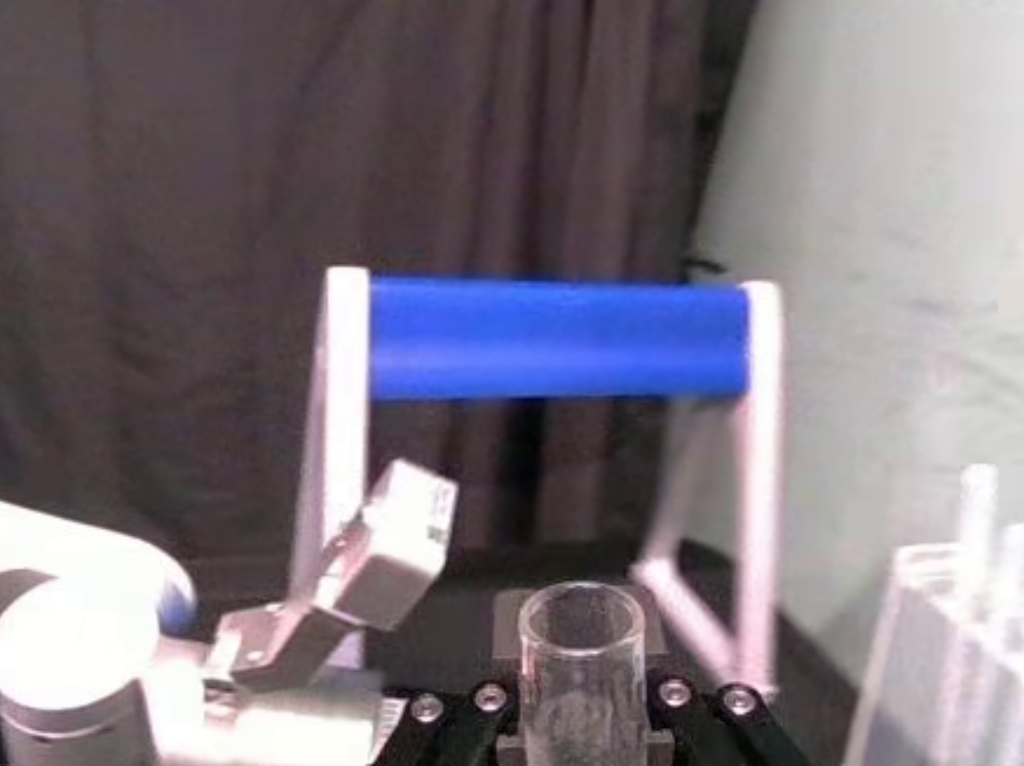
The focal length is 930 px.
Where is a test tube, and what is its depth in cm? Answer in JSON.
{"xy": [561, 699], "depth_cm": 14.0}
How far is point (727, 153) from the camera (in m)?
1.361
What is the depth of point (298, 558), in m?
0.621
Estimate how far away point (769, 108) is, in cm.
125.5
